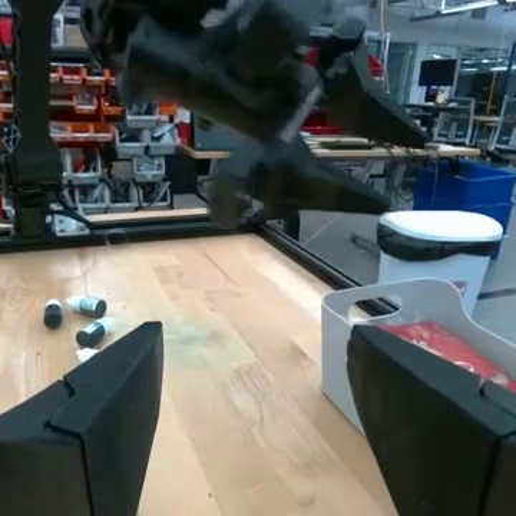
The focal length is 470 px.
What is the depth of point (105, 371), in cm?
7.9
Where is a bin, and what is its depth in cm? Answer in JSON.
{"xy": [437, 244], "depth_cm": 161.0}
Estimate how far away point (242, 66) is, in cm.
28.8
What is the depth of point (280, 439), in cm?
33.5
